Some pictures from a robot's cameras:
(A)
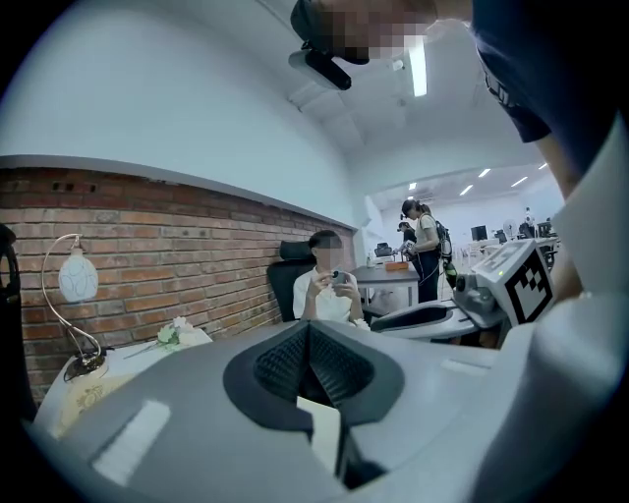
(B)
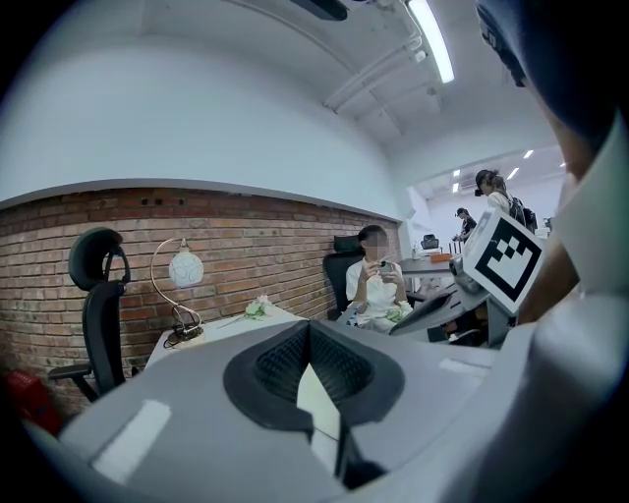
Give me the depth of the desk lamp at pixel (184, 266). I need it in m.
0.44m
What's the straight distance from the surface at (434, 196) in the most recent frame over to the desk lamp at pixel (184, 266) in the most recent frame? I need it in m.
6.96m
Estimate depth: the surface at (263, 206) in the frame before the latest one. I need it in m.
1.02m
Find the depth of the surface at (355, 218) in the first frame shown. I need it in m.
2.66m
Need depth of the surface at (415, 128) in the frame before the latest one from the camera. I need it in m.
1.99m
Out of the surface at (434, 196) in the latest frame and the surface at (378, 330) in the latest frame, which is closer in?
The surface at (378, 330) in the latest frame
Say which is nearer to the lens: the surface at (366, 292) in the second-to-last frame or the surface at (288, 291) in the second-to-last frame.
The surface at (288, 291) in the second-to-last frame
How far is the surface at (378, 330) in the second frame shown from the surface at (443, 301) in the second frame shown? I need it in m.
0.67m
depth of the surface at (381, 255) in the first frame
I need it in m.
3.87m
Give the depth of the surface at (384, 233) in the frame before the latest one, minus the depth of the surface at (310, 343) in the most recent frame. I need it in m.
5.77m
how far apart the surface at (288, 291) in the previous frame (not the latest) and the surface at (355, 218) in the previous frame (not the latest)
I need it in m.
2.15m
